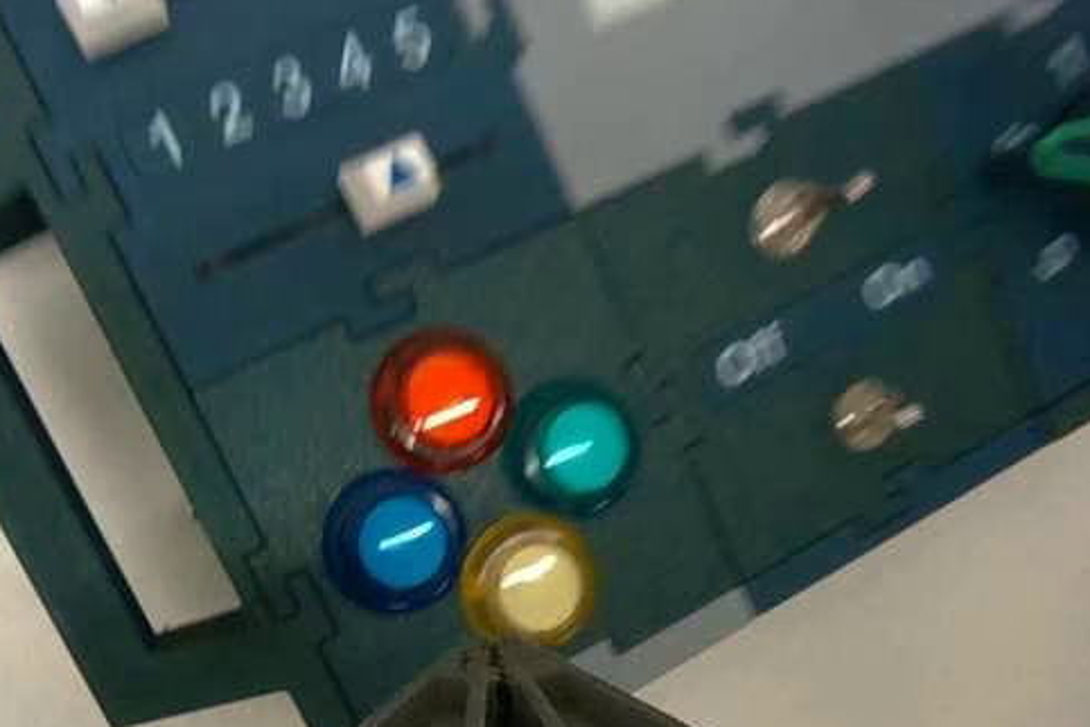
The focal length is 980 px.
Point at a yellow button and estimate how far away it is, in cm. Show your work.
Position in the image: (526, 579)
Edge pixels: (461, 579), (592, 579)
Size in pixels = 592 - 461 = 131 px
Actual size ≈ 3.1 cm
Distance = focal length · actual size / size in pixels = 980 · 3.1 / 131 = 23.2 cm
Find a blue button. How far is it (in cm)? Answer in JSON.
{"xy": [396, 540], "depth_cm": 21.4}
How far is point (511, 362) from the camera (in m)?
0.23
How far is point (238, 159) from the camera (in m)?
0.21
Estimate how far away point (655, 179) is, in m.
0.23
